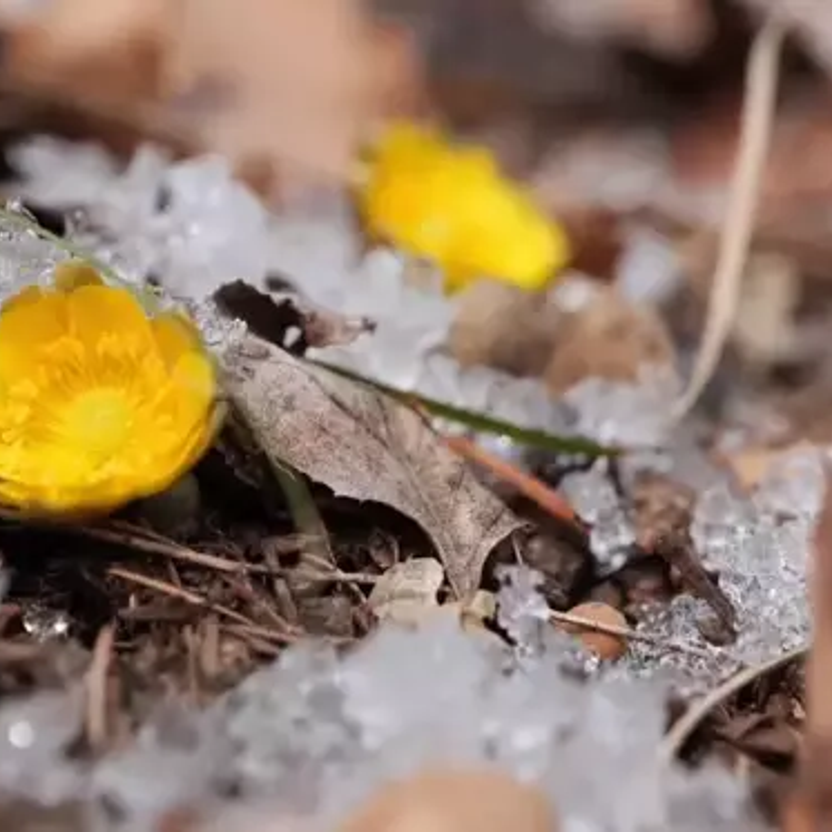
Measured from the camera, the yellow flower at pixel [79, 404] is 0.269 meters away.
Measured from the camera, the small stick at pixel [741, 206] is 0.365 meters away.
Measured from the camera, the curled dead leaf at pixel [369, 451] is 0.279 meters away.
